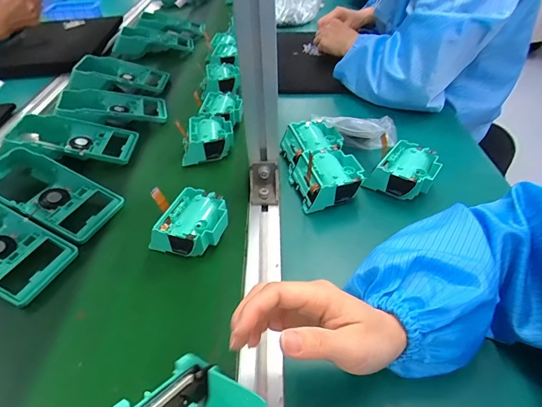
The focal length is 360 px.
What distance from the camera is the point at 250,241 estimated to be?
41.2cm

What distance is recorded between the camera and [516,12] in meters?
0.524

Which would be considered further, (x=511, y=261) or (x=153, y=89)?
(x=153, y=89)

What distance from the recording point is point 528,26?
577mm

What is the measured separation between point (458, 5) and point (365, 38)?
6.40 inches

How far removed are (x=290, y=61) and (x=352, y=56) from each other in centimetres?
18.0

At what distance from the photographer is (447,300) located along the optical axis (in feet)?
0.864

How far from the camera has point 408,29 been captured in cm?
54.0

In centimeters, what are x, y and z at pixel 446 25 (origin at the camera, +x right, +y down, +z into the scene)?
(24.6, -25.0, 50.1)

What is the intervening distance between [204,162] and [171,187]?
6.6cm

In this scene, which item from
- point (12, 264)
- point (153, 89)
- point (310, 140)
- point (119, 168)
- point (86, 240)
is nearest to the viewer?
point (12, 264)

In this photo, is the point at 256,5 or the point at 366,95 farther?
the point at 366,95

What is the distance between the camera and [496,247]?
0.294m

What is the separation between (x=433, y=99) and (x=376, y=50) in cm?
12.3

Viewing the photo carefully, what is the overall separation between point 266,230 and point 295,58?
20.10 inches

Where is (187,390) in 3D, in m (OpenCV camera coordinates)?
(-0.049, 0.110, 0.210)

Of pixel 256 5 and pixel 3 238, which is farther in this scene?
pixel 3 238

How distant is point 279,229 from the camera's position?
0.424 meters

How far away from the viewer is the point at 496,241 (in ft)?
0.968

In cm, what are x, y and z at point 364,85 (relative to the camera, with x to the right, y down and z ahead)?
(16.1, -20.3, 61.2)

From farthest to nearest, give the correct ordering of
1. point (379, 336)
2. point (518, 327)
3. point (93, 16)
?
point (93, 16), point (518, 327), point (379, 336)

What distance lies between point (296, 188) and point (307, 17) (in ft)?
2.445

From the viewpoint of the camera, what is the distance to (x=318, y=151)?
0.468m
